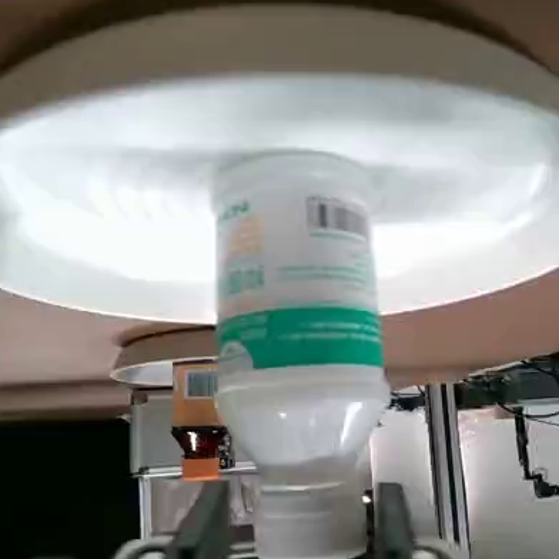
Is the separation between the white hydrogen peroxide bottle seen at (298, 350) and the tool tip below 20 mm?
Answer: No
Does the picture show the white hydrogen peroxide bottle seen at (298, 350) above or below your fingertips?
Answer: Above
